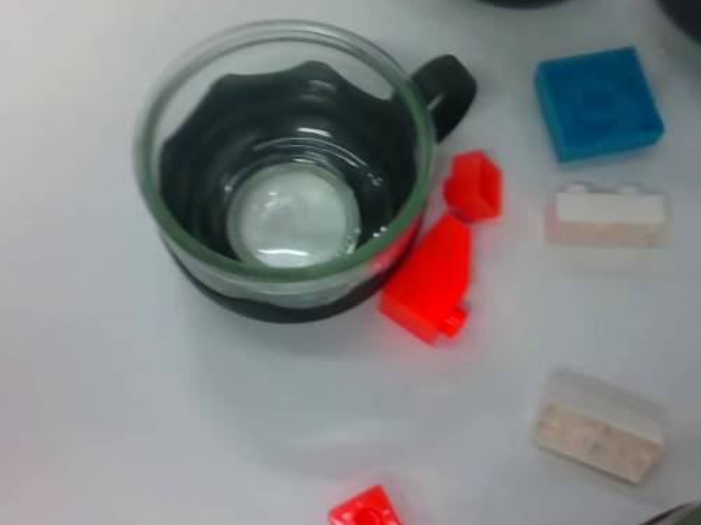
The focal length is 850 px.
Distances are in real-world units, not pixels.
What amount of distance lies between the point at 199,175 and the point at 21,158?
0.206 ft

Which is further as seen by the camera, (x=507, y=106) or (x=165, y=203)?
(x=507, y=106)

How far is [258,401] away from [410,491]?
1.87 inches

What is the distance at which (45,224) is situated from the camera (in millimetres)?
254

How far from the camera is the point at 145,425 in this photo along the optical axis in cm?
23.1

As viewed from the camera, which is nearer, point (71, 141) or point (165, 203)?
point (165, 203)

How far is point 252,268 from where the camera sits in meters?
0.204

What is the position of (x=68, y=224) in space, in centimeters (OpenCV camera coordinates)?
(-8.3, -1.1, 25.4)

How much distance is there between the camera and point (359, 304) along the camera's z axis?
0.802ft

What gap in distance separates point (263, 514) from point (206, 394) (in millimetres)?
36

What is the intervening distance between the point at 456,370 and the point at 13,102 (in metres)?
0.159

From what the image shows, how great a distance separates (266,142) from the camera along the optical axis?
24.9 cm

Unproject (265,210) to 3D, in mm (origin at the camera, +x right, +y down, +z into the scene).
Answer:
(-25, -16, 254)

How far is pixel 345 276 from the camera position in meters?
0.206

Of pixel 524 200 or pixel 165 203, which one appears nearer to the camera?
pixel 165 203

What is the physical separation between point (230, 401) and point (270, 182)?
6.7 cm

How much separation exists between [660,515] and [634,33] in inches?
6.03

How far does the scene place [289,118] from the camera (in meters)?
0.246

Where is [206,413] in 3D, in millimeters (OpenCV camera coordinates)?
(-39, 41, 233)

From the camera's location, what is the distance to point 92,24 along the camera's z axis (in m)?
0.280

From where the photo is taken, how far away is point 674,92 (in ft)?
0.892
